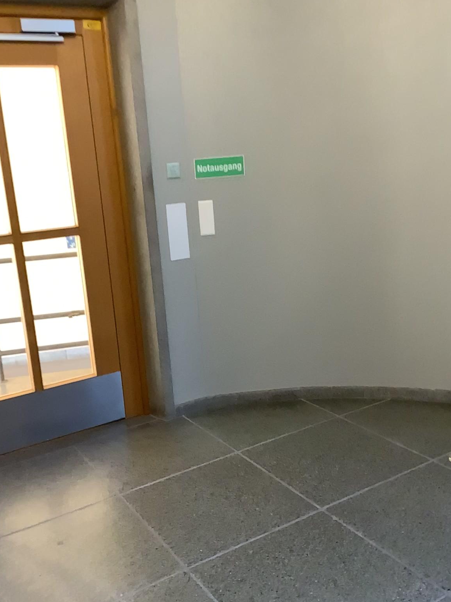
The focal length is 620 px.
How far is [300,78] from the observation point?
11.8 feet

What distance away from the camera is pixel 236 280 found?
3853mm

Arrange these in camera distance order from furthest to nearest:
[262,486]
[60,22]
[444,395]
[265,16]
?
1. [444,395]
2. [265,16]
3. [60,22]
4. [262,486]

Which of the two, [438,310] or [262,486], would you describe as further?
[438,310]

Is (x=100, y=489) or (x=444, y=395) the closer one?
(x=100, y=489)

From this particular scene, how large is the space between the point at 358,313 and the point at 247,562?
6.18 ft

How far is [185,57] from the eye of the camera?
3534 mm

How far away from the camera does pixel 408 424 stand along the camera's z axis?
11.7ft

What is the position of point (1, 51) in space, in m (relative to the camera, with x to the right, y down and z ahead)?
(-1.14, -1.26, 3.14)

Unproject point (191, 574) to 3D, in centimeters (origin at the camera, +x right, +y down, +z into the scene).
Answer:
(-13, 104, 238)

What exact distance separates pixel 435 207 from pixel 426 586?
6.96 feet

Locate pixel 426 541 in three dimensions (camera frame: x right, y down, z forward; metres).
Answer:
(0.80, 0.96, 2.51)

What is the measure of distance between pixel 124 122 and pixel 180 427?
1.80 m

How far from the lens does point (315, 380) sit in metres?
4.02

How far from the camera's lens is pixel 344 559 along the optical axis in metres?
2.43

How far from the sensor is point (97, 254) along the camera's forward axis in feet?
11.9

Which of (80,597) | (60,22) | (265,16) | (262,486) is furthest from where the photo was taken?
(265,16)

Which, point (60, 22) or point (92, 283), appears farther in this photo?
point (92, 283)

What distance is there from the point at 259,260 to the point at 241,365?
0.68m

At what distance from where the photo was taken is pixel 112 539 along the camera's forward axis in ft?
8.67

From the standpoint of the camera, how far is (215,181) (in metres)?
3.71

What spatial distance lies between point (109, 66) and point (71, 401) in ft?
6.26

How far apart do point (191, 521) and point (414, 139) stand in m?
2.39
